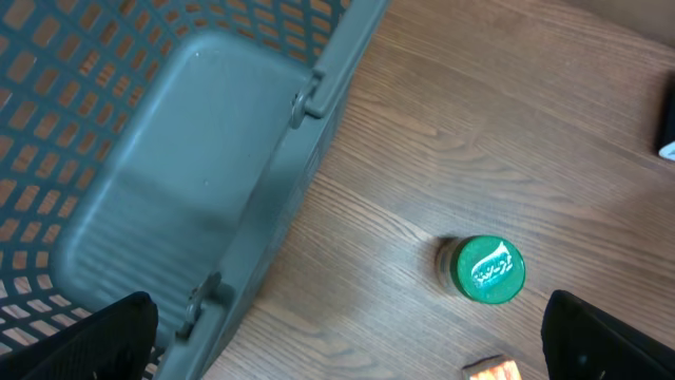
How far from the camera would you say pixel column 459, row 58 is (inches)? 18.0 inches from the camera.
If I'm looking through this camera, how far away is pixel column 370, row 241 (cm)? 41.6 centimeters from the camera.
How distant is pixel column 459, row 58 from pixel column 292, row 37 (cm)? My estimate is 22.5 centimeters.
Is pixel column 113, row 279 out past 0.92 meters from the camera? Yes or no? No
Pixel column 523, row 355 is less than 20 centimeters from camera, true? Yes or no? No
